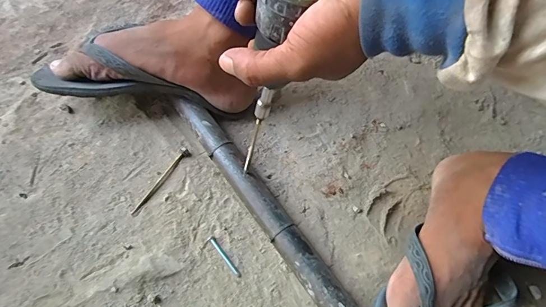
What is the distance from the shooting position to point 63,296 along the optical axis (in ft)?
1.169

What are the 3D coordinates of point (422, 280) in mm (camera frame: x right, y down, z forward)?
(129, 110, 317)

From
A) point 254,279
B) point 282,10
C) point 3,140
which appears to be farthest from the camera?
point 3,140

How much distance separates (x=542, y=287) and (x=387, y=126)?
24.2cm

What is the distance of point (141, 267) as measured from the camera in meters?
0.362

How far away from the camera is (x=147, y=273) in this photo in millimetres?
360

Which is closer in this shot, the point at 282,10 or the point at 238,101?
the point at 282,10

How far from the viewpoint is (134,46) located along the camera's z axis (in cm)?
39.1

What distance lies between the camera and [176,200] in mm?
407

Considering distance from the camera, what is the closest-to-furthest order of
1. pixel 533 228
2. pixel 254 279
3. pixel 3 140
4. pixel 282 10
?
pixel 282 10 → pixel 533 228 → pixel 254 279 → pixel 3 140

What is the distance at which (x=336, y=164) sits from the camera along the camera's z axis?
1.442 feet

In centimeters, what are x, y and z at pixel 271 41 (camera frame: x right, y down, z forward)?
(-0.1, -7.4, 24.3)

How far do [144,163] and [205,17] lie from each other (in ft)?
0.587

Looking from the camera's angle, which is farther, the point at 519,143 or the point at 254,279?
the point at 519,143

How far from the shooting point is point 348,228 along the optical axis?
39.9 cm

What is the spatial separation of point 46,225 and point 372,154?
379 mm

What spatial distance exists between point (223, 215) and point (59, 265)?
0.171m

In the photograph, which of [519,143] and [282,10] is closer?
[282,10]

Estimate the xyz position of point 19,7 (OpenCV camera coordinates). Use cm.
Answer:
(-36.5, -21.1, 52.8)

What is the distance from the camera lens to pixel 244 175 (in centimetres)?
39.5

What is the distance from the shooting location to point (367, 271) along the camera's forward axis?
0.377m

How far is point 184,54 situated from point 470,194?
31.5 centimetres

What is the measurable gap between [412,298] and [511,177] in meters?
0.136
